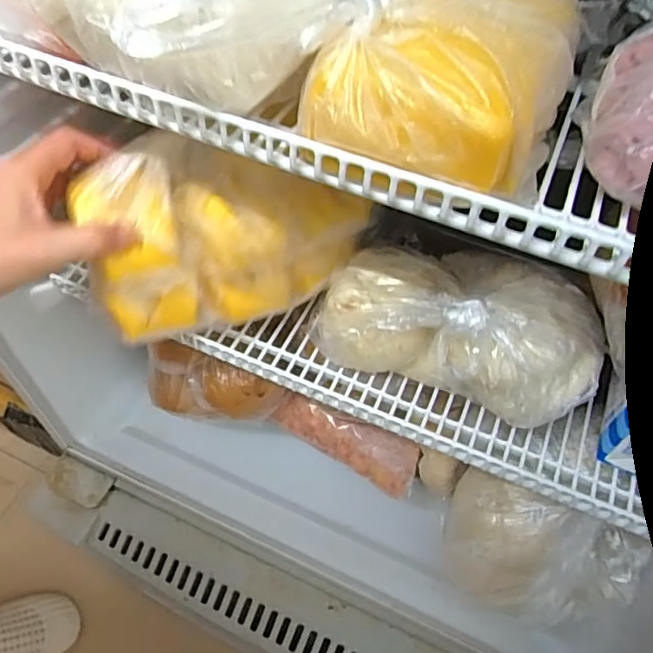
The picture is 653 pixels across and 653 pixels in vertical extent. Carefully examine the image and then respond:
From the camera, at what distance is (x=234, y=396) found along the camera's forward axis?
51.0cm

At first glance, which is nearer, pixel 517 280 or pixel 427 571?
pixel 517 280

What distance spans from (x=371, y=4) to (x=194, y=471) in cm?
51.6

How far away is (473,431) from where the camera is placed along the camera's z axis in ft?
1.321

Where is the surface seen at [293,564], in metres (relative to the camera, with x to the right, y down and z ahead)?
(-0.034, 0.249, 0.597)

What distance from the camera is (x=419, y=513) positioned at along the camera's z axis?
596 mm

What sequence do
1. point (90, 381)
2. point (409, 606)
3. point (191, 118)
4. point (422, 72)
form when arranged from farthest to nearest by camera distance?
point (90, 381)
point (409, 606)
point (191, 118)
point (422, 72)

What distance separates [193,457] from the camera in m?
0.631

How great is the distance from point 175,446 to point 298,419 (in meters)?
0.160

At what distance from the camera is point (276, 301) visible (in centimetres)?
41.2

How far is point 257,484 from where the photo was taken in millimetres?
618

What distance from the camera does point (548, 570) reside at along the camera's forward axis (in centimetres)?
40.7

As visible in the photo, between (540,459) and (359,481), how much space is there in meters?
0.279

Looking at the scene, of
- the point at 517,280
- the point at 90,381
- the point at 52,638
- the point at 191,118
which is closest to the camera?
the point at 191,118

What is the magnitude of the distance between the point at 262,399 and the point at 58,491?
1.006ft

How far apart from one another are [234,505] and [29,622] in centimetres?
47.3

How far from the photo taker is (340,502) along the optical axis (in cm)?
61.2

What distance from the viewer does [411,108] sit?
0.217m

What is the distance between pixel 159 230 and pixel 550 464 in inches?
11.80

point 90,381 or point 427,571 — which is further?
point 90,381

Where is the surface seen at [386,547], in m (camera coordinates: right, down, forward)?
(0.061, 0.224, 0.579)

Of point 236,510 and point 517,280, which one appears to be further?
point 236,510

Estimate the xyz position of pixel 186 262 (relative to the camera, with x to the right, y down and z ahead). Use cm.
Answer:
(-8.9, -4.0, 36.1)
